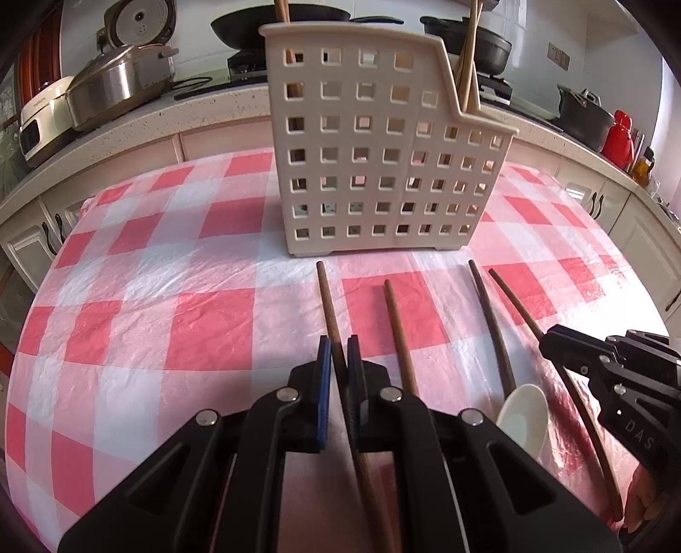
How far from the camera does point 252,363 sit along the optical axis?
0.13 meters

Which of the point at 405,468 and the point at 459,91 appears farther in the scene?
the point at 459,91

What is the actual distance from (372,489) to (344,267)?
5.40 inches

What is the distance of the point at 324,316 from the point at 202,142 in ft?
1.04

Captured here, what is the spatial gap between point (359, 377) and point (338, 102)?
0.397ft

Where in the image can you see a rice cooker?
(43, 114)

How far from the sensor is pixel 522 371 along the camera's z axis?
128 millimetres

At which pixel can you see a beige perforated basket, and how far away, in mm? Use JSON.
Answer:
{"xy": [375, 141], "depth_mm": 124}

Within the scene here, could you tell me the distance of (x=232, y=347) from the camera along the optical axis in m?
0.14

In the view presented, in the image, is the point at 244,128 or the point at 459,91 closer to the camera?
the point at 459,91

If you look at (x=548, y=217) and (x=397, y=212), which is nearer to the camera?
(x=397, y=212)

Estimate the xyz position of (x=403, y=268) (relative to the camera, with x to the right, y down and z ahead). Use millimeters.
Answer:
(45, -8, 182)

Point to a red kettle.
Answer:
[619, 134]

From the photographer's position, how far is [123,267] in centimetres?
17.4

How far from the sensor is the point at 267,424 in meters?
0.06

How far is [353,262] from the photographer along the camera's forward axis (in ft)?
0.60

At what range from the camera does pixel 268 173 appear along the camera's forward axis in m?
0.28

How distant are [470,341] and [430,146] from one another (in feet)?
0.38

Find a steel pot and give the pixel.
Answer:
[119,85]

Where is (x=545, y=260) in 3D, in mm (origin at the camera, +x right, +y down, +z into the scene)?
(202, -19, 199)

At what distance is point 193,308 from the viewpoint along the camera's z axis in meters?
0.15
